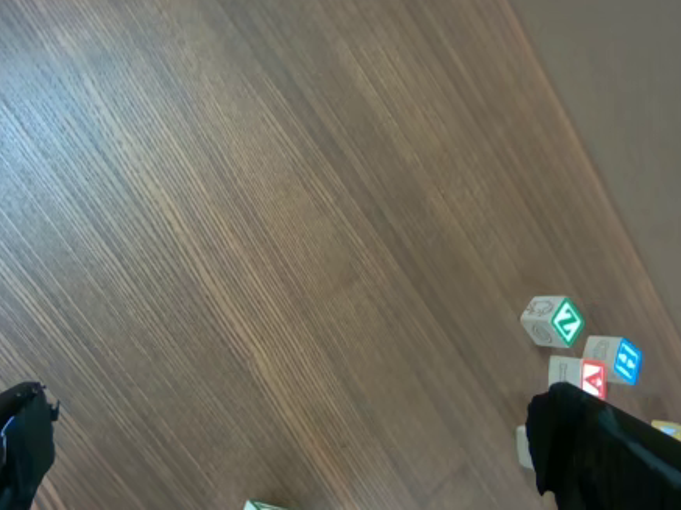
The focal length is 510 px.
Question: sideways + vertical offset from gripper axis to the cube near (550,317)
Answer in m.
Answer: 0.194 meters right and 0.159 meters down

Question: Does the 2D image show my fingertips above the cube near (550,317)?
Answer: No

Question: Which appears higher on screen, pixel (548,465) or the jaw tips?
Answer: The jaw tips

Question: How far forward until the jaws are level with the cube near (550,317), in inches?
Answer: About 9.8 inches

